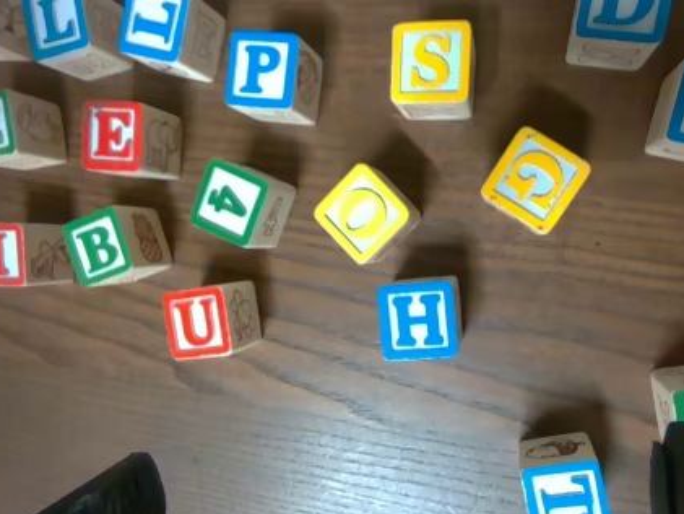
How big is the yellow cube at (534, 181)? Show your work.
True span ≈ 3.0 cm
Opposite edges: (512, 216), (558, 145)
Apparent span = √((558 − 512)² + (216 − 145)²) = 85 px
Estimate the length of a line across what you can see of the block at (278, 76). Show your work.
True span ≈ 3.9 cm
Opposite edges: (228, 72), (320, 81)
Apparent span = √((320 − 228)² + (81 − 72)²) = 92 px
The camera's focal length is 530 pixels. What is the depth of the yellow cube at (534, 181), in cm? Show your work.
Depth = focal length × true span / apparent span = 530 × 3.0 / 85 = 18.7 cm
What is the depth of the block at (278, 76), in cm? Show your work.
Depth = focal length × true span / apparent span = 530 × 3.9 / 92 = 22.5 cm
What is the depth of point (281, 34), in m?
0.210
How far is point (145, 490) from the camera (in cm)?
9.2
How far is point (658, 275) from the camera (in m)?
0.217
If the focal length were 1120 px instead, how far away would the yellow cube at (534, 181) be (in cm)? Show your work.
Depth = focal length × true span / apparent span = 1120 × 3.0 / 85 = 39.5 cm
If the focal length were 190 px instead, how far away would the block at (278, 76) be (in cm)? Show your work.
Depth = focal length × true span / apparent span = 190 × 3.9 / 92 = 8.1 cm
